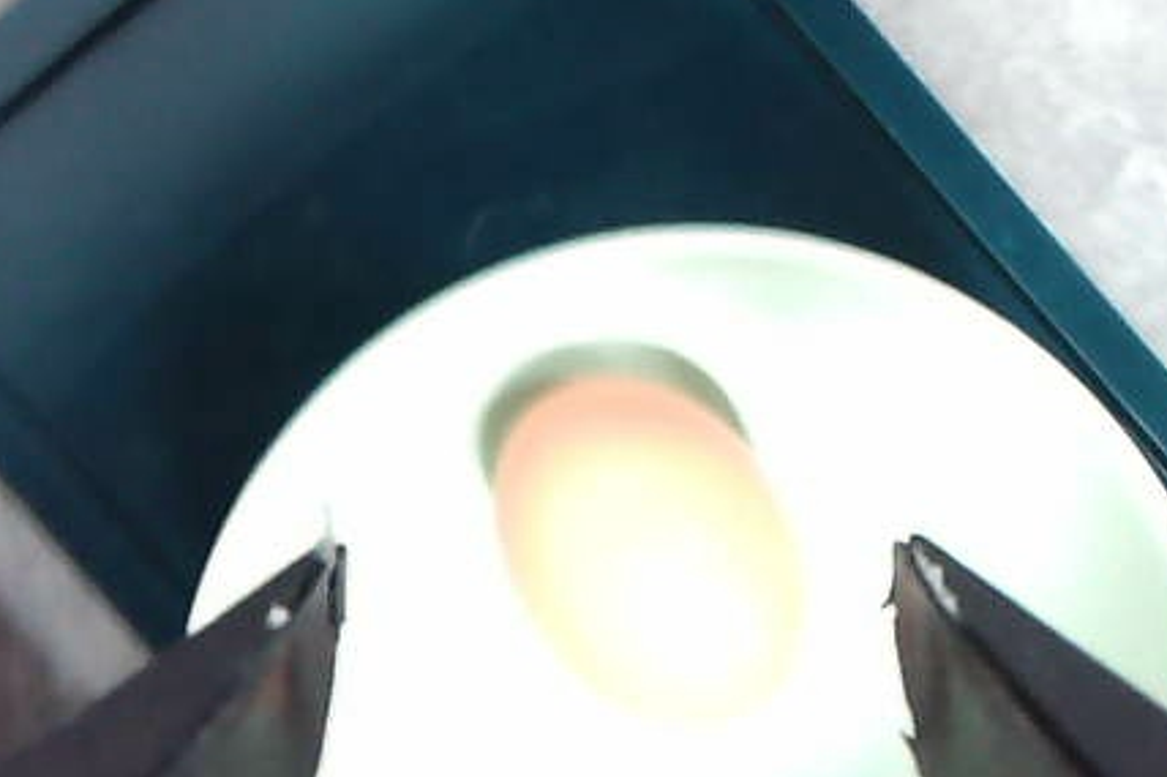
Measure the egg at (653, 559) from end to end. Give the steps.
Real span ~ 6.1 cm
Edge pixels: (562, 383), (734, 714)
Span in the image = sqrt((734 - 562)**2 + (714 - 383)**2) = 373 px
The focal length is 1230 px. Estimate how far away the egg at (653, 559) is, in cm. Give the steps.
Distance from the camera = focal length * real span / span in the image = 1230 * 6.1 / 373 = 20.1 cm
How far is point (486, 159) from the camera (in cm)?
21.7
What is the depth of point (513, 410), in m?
0.19
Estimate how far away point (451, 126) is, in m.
0.22
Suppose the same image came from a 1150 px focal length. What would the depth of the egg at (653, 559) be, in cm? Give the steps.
Distance from the camera = focal length * real span / span in the image = 1150 * 6.1 / 373 = 18.8 cm
